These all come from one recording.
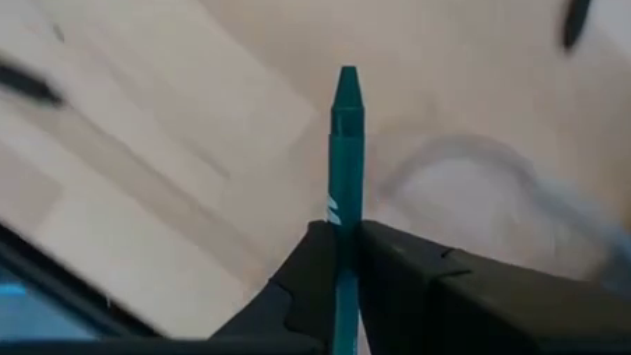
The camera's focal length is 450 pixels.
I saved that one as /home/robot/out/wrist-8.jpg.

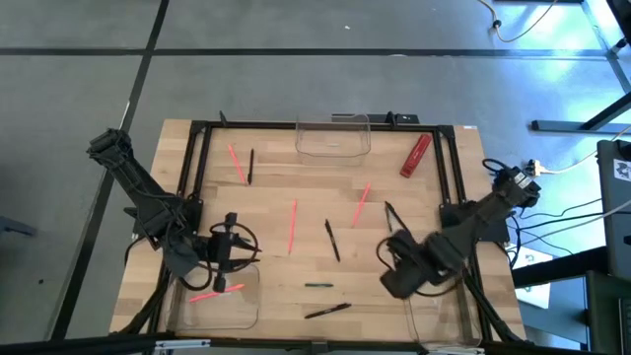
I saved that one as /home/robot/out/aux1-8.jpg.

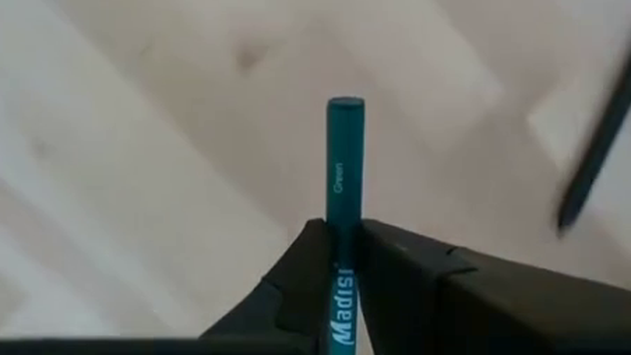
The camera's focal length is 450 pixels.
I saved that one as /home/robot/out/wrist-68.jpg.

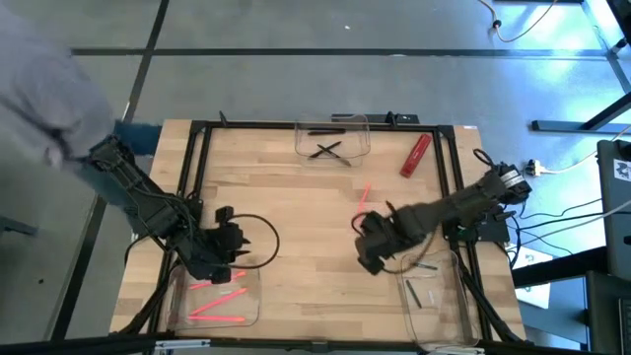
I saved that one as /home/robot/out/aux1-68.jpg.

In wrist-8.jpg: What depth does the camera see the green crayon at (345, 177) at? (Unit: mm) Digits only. 101
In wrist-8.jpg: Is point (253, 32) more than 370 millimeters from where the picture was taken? nope
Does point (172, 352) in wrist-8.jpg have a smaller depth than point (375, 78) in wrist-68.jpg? yep
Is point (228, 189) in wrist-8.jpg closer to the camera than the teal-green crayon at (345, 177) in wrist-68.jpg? nope
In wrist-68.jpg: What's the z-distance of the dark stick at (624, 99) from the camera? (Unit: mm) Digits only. 240
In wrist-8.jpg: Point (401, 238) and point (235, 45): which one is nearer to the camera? point (401, 238)
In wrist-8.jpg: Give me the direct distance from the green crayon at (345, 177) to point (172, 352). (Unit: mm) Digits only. 70
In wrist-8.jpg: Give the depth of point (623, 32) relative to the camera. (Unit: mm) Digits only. 265
